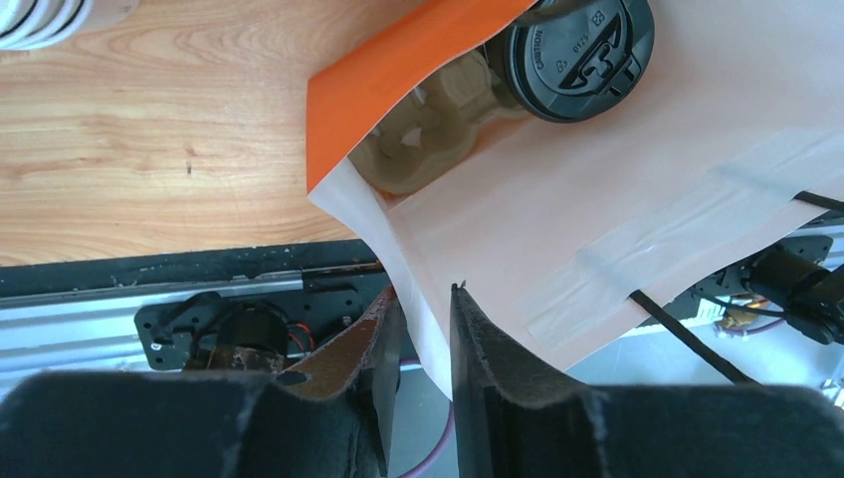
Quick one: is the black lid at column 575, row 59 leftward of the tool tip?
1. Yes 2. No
2
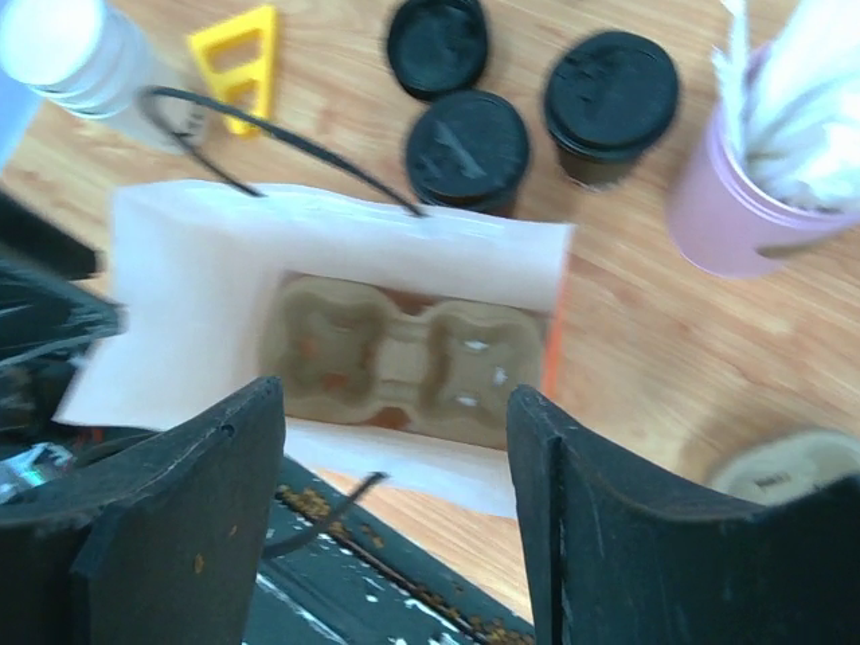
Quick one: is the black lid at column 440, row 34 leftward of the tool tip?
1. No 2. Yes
1
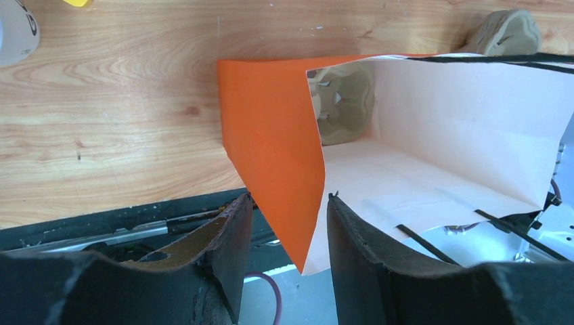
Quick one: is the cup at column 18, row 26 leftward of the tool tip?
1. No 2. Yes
2
